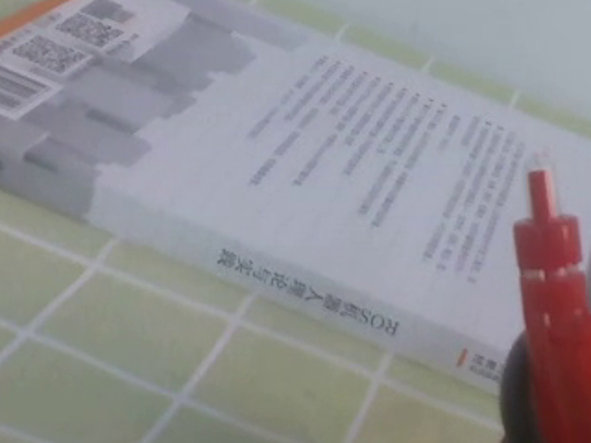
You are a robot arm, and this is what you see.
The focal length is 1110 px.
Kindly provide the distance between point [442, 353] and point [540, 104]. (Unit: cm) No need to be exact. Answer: 25 centimetres
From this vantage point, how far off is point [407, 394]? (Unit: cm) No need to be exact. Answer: 34 centimetres
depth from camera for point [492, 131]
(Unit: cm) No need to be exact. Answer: 48 centimetres
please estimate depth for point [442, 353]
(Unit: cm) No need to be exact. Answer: 35 centimetres
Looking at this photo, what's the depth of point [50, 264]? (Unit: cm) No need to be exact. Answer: 35 centimetres
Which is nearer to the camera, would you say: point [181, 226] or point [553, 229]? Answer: Point [553, 229]
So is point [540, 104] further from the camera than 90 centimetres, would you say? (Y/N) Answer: N
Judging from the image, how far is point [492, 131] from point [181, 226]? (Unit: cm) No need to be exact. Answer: 17 centimetres
